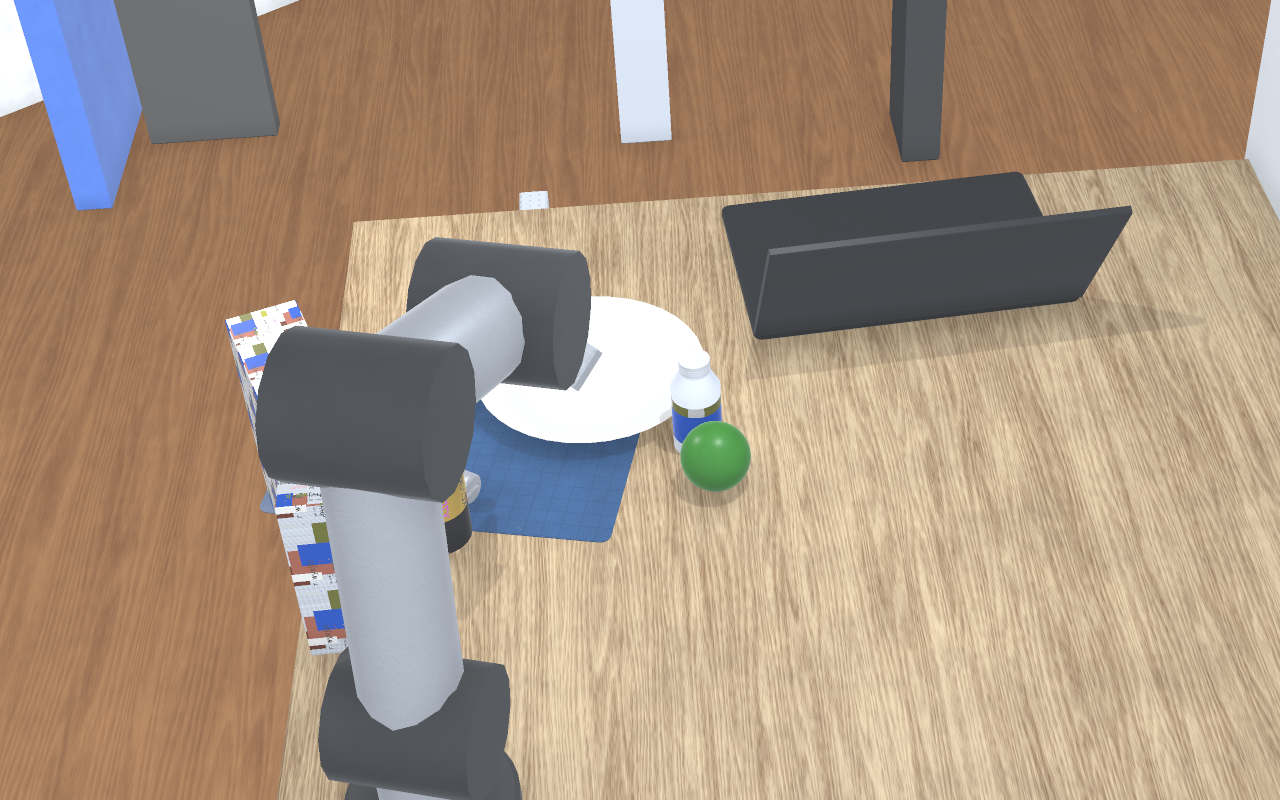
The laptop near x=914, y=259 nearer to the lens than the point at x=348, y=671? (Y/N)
N
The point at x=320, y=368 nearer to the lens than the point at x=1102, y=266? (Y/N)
Y
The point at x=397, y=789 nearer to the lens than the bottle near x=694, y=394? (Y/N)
Y
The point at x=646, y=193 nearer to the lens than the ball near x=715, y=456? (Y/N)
N
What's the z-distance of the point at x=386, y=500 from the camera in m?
1.30
